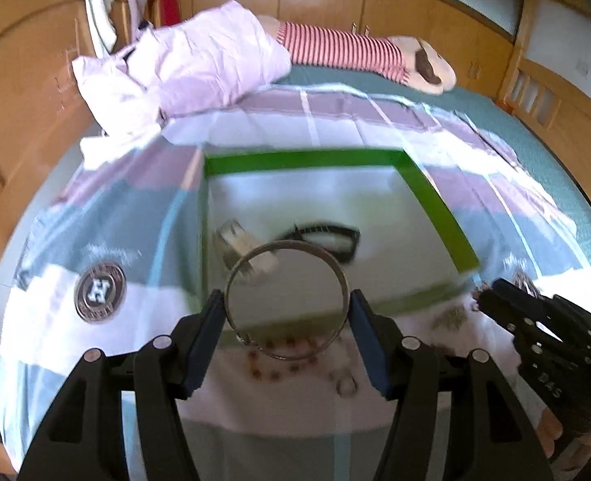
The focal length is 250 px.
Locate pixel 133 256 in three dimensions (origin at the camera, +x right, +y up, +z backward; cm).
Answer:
(-19.3, -2.2, -25.9)

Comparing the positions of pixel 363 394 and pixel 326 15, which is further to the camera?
pixel 326 15

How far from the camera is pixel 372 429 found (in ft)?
0.59

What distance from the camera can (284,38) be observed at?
68.3cm

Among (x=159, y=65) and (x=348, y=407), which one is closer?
(x=348, y=407)

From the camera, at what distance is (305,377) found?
0.21m

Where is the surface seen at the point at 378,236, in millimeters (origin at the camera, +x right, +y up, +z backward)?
(107, 5, -314)

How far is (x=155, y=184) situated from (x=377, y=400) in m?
0.39

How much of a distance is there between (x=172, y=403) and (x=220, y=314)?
5.5 cm

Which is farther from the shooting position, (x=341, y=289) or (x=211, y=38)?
(x=211, y=38)

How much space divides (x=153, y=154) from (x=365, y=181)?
1.134 ft

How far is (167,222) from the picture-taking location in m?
0.29

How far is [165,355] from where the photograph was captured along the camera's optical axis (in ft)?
0.22

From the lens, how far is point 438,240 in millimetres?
281

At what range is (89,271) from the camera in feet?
0.77

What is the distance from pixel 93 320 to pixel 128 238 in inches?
4.60

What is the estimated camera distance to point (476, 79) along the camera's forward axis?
3.198ft
